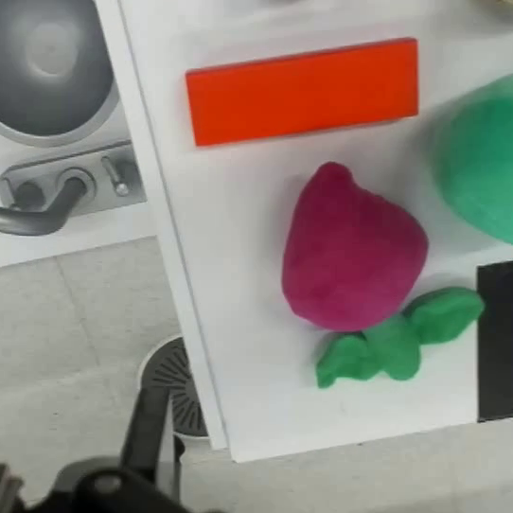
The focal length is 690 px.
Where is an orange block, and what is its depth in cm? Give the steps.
Location: (349, 86)
Opposite edges: (190, 109), (417, 76)
Span in pixels = sqrt((417 - 190)^2 + (109 - 76)^2) = 229 px
Actual span ≈ 9.1 cm
Depth = focal length * actual span / span in pixels = 690 * 9.1 / 229 = 27.4 cm
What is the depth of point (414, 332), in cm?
32.4
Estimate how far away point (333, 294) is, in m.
0.29
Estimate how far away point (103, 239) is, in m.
0.70
